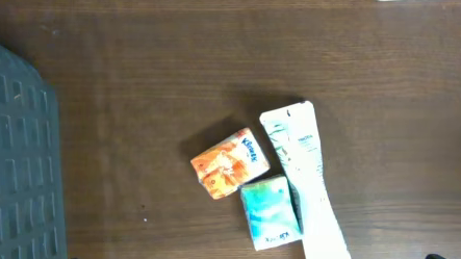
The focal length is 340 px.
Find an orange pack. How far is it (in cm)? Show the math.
Pixel: (232, 162)
Edges: (200, 182), (259, 147)
Span in the image = sqrt((259 - 200)^2 + (182 - 147)^2) = 69 px
Actual span: about 7.6 cm
Distance from the camera = focal length * actual span / span in the image = 340 * 7.6 / 69 = 37.4 cm
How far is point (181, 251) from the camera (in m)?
0.398
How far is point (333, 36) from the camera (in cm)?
39.8
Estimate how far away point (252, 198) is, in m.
0.371
